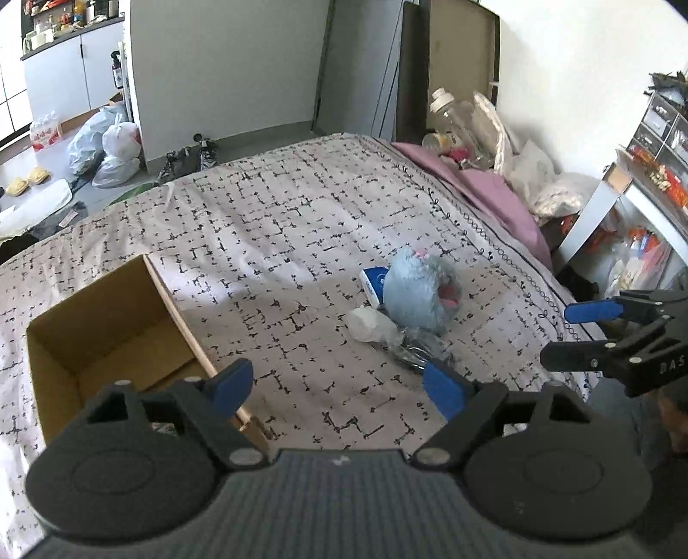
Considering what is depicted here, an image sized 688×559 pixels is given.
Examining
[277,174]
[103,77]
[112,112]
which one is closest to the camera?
[277,174]

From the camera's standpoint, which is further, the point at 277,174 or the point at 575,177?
the point at 575,177

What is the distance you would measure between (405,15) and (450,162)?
1.286 feet

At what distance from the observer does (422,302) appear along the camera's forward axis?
32.5 centimetres

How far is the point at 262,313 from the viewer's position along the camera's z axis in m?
0.36

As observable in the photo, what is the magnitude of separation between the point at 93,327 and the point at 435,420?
1.195ft

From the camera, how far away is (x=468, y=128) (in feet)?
2.33

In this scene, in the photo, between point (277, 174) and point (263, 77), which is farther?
point (263, 77)

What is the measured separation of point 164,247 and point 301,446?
32.5 centimetres

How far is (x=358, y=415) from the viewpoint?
0.947ft

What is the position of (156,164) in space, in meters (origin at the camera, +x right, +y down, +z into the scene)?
(-0.839, -0.570, 1.221)

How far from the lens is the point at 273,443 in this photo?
0.26 m

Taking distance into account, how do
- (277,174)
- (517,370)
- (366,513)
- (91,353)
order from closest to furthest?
(366,513) → (91,353) → (517,370) → (277,174)

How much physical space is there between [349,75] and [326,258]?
128.2 cm

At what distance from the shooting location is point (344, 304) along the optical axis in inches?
15.27

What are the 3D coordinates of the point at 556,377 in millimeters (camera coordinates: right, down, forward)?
(292, 120, 347)

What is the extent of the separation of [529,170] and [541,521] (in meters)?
0.78

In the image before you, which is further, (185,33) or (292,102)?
(292,102)

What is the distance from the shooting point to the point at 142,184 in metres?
1.19

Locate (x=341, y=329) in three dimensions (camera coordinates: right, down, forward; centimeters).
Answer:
(0.2, 4.6, 35.3)

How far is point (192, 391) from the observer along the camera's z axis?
0.09 metres

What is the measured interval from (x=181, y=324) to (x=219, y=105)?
1.41 m

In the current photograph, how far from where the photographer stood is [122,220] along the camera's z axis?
1.382 ft
